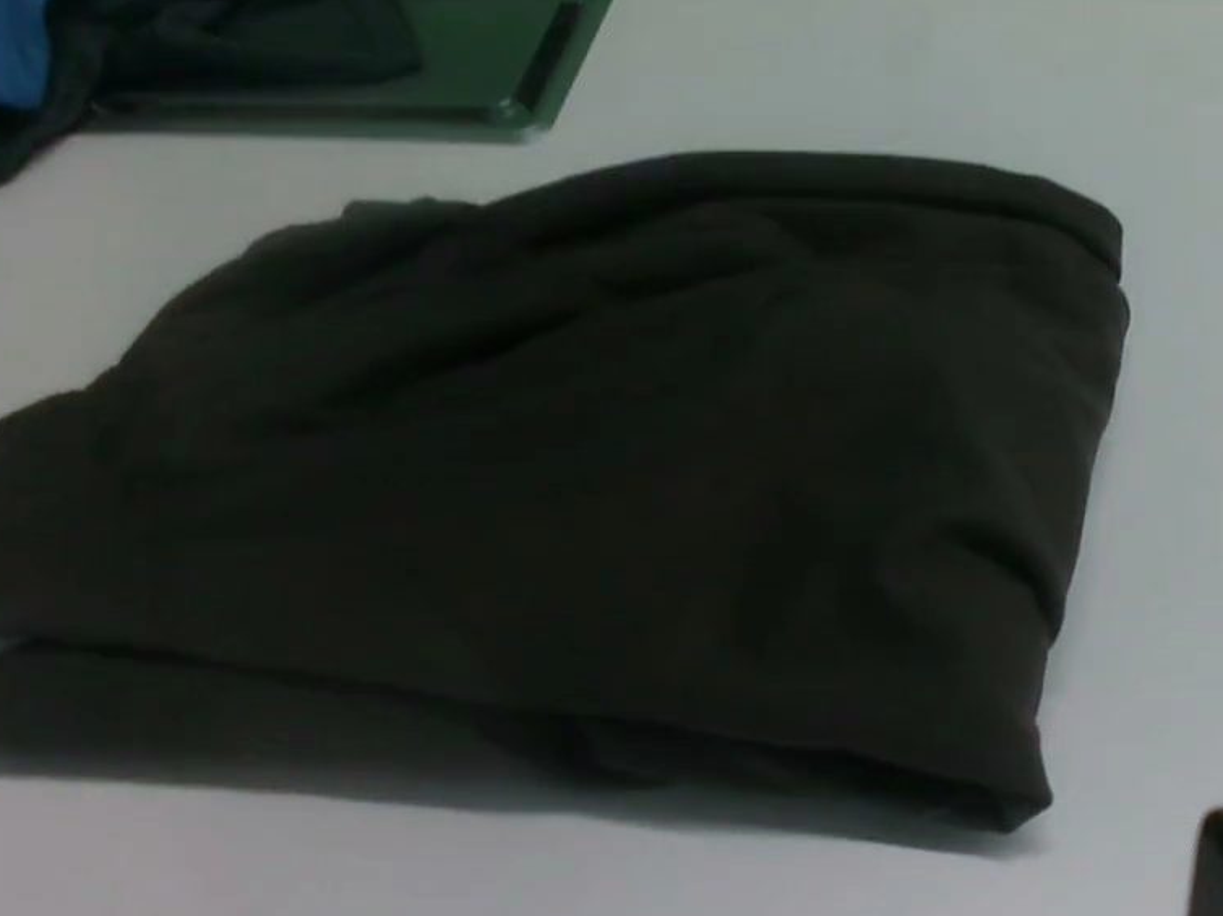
Can you estimate how long the shirt is in centimetres? Format: JSON
Answer: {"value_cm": 30.4}
Checking: how far is the shirt from my camera right now in centimetres? Format: JSON
Answer: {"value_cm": 39.4}
